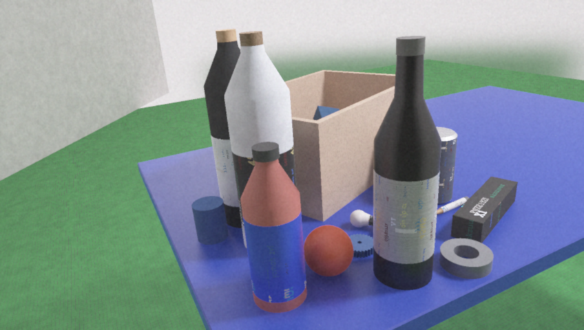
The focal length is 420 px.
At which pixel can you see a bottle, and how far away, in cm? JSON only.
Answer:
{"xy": [273, 233], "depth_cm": 45.6}

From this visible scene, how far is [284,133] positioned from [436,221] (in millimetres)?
297

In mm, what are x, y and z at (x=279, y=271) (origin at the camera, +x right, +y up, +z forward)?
(-15, -122, 476)

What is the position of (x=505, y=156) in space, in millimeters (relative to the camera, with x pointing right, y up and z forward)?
(455, 18, 886)

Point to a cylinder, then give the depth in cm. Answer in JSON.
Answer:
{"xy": [210, 220], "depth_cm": 63.2}

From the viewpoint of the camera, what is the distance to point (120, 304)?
5.436ft

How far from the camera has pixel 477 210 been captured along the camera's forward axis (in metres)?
0.615

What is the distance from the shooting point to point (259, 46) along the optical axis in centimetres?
52.8

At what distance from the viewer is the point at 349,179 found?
2.393 feet

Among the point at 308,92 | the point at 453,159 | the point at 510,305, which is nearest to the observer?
the point at 453,159

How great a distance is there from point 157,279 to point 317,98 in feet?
3.926

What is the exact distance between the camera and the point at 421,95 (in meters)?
0.452

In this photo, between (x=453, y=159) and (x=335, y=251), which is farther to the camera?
(x=453, y=159)

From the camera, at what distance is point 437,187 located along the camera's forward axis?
48.4 cm

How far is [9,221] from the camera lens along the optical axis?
2.404m

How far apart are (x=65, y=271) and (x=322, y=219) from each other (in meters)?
1.674

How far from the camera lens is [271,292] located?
48.8cm

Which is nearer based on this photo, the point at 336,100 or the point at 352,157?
the point at 352,157

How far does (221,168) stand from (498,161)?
57.9cm
